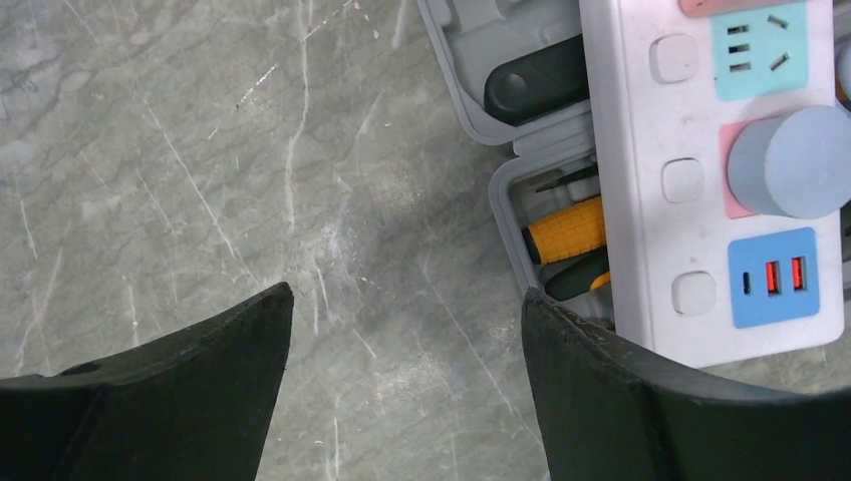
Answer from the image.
Would telling the robot to swing its gripper rightward in the camera frame send it toward it or away from it, with respect to the socket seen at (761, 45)?
[1] away from it
[2] toward it
2

To spot the socket near the end of an edge-to-edge sweep of the photo, should the sweep begin at the right or left edge?
[1] right
[2] left
2

Suppose the image is mirrored top-to-bottom; is the round light-blue plug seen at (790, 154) then positioned higher in it than the socket?
[1] yes
[2] no
1

